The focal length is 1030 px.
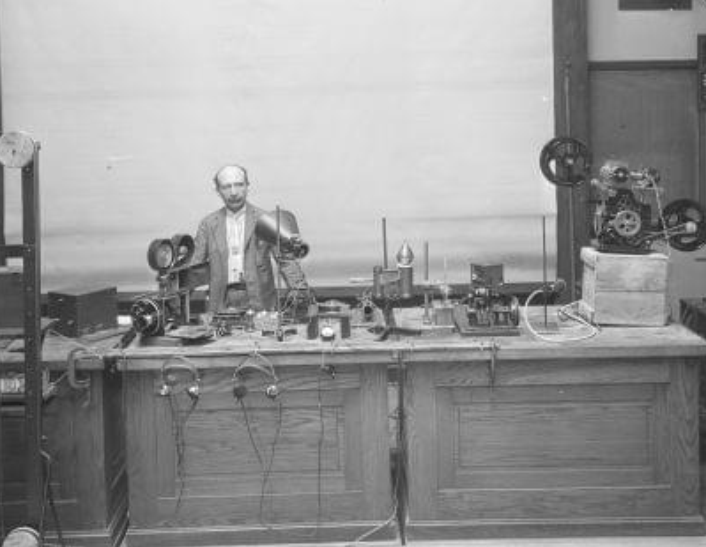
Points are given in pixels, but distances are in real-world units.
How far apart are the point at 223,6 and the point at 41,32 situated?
1.22 meters

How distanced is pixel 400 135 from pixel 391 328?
7.43 ft

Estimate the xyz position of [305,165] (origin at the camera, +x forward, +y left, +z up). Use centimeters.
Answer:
(693, 32, 73)

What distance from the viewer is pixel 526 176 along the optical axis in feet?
22.7

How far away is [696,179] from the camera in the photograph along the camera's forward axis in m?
6.91

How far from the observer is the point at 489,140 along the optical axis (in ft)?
22.6

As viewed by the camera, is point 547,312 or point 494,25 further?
point 494,25

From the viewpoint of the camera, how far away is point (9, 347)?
15.6 ft

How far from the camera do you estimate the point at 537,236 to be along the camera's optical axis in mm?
6979

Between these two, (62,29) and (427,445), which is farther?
(62,29)

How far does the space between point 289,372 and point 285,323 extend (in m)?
0.53

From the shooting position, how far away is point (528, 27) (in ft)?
22.3

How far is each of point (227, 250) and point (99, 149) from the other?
137 cm

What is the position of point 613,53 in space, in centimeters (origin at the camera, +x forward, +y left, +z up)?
(683, -171, 145)

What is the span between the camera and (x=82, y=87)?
6806mm

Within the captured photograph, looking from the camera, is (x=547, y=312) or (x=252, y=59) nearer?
(x=547, y=312)

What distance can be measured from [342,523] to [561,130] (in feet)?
10.6

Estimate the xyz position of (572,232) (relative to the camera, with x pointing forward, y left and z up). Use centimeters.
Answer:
(692, -146, 27)

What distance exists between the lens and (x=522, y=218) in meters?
6.95

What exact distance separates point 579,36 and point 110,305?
355 cm

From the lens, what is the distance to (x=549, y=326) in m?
5.03
